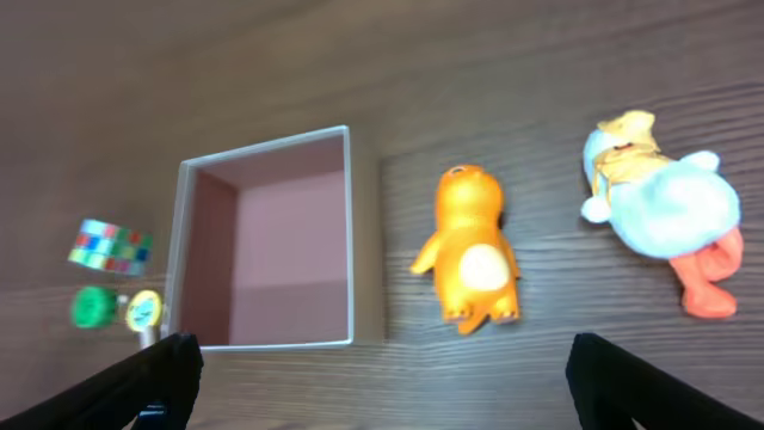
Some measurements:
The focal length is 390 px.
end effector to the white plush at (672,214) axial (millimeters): 176
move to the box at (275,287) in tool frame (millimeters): left: 119, down: 187, forward: 291
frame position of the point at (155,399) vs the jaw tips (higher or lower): lower
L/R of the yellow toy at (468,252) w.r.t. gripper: right
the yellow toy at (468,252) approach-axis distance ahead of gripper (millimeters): 200
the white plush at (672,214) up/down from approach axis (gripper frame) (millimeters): down: 42
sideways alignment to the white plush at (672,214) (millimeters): right: 207
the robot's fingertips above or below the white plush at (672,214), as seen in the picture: below
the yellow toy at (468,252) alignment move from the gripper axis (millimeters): right: 71, down: 87
